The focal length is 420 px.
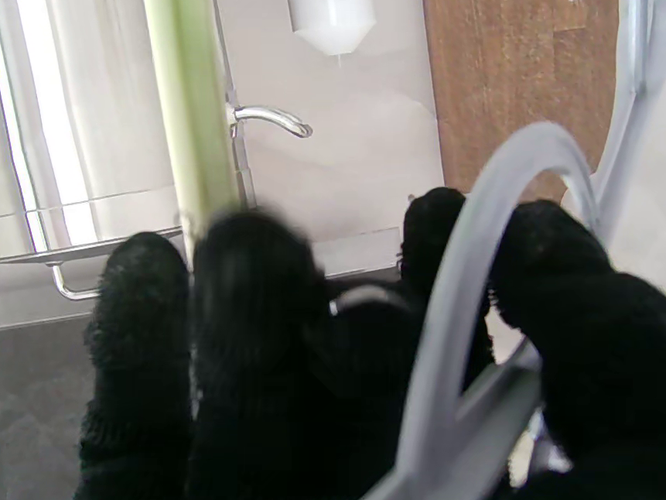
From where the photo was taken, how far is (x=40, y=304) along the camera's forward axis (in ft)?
1.20

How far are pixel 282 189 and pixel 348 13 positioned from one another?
5.56 inches

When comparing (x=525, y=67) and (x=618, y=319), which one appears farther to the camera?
(x=525, y=67)

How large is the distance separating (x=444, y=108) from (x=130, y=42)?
0.25 metres

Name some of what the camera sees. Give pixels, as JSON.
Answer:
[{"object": "hook", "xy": [486, 231]}]

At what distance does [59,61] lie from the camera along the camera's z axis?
0.34 metres

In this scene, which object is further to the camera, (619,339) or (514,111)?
(514,111)

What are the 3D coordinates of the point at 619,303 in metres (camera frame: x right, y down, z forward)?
(0.045, 0.008, 0.064)

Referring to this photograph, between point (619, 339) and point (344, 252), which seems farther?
point (344, 252)

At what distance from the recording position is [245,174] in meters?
0.34

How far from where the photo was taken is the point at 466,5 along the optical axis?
329 mm

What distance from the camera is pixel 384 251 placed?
0.35 metres

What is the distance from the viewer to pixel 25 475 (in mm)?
385

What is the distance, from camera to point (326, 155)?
1.115ft

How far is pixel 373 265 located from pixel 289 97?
0.490 feet

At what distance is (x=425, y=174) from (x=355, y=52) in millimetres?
110

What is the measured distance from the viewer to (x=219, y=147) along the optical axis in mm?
100

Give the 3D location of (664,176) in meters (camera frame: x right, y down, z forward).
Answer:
(0.290, -0.064, 0.357)
